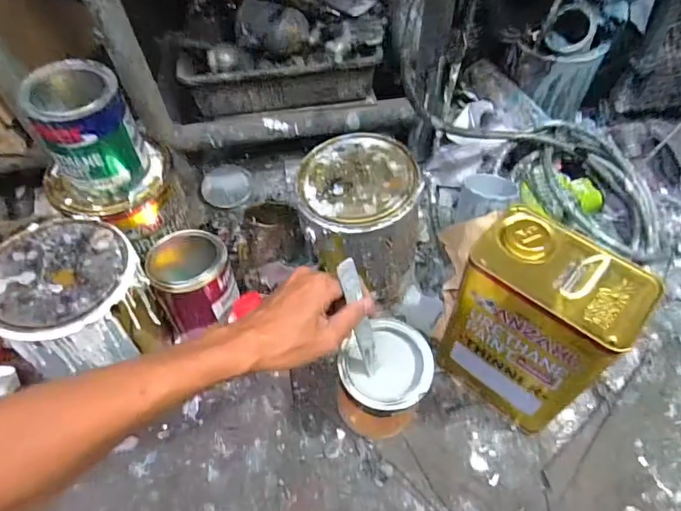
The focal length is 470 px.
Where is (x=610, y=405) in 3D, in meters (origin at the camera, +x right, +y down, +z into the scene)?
(0.364, 0.202, 0.626)

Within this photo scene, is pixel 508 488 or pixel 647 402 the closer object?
pixel 508 488

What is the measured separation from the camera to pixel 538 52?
0.77 m

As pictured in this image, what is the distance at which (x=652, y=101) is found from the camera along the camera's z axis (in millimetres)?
886

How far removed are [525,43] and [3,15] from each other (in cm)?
82.4

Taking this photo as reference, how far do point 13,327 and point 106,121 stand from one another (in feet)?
0.81

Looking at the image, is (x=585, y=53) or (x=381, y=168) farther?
(x=585, y=53)

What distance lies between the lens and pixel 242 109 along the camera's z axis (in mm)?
757

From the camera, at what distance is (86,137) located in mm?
525

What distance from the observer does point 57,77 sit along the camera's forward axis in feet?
1.79

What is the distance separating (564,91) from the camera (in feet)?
2.65

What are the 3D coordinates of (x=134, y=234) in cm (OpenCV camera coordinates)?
(-28.0, -2.9, 63.8)

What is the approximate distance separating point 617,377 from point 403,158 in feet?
1.41

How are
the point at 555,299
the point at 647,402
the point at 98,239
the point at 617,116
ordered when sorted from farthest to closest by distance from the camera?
the point at 617,116
the point at 647,402
the point at 98,239
the point at 555,299

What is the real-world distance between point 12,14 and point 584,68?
92.2 cm

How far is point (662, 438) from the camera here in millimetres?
616

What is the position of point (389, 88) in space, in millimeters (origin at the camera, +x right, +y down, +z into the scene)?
(82, -283, 786)

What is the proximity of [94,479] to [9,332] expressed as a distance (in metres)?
0.23

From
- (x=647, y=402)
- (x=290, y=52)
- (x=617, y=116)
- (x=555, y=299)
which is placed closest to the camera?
(x=555, y=299)

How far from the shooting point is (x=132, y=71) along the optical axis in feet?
2.17

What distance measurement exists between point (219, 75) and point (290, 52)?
127 millimetres

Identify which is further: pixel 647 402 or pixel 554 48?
pixel 554 48

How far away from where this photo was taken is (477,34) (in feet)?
2.64
